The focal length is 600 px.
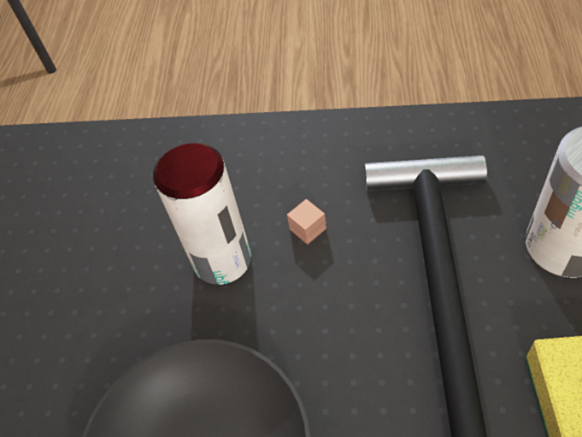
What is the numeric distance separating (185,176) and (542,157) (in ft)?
1.157

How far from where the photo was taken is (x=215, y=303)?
526mm

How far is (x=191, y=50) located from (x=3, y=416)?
4.724 feet

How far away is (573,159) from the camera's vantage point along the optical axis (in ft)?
1.386

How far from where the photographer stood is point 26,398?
49.3cm

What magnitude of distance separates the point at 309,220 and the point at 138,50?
4.697 ft

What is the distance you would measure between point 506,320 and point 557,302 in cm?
4.6

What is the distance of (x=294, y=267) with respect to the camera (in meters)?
0.538

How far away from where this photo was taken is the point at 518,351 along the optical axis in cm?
47.2

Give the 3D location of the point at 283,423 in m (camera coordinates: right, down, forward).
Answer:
(-0.006, 0.150, 0.443)

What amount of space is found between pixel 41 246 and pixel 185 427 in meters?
0.237

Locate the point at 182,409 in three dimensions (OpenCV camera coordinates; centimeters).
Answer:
(-8.4, 14.8, 47.0)

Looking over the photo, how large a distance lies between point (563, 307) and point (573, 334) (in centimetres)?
2.4

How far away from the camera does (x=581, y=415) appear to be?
40.5cm

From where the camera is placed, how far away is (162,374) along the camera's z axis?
470 mm

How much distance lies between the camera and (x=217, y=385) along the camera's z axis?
0.472 metres

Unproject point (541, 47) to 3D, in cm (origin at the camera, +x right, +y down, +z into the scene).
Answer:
(68.3, -46.6, 162.4)

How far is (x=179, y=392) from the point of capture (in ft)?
1.550
